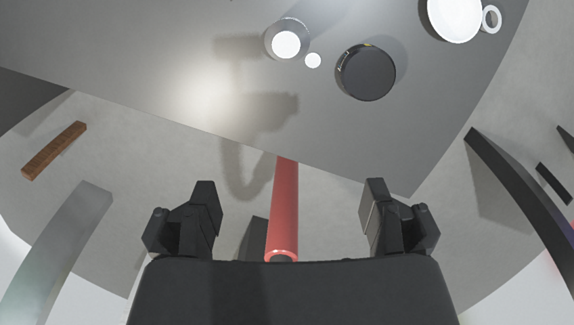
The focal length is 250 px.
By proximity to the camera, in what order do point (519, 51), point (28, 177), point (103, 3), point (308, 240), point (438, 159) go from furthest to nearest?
point (308, 240), point (519, 51), point (28, 177), point (438, 159), point (103, 3)

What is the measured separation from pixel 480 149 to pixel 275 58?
140.1cm

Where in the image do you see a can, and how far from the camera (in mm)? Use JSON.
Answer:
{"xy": [367, 72], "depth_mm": 329}

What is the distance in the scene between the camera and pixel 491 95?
1104 mm

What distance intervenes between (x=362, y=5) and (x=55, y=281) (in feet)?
6.466

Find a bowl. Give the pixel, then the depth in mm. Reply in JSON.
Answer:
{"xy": [455, 18], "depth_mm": 288}

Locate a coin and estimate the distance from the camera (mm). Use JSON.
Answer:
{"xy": [313, 60], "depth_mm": 354}

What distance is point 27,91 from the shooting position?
612 mm

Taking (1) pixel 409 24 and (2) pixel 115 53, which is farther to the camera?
(2) pixel 115 53

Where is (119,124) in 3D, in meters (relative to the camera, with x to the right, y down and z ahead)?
(-1.058, -0.242, 1.322)

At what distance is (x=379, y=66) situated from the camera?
0.321 metres

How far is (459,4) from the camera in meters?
0.273

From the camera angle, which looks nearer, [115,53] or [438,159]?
[115,53]

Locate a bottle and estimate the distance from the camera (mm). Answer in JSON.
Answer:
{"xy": [287, 40], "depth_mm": 241}

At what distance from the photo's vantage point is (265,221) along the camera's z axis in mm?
1710

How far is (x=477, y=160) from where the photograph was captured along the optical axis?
1.375 m

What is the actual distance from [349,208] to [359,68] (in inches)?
56.47

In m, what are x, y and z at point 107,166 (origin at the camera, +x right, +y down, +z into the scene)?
(-1.331, 0.033, 1.529)

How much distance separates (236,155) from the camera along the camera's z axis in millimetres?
1428

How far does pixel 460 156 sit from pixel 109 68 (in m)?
1.785

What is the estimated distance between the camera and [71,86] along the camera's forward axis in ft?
1.227
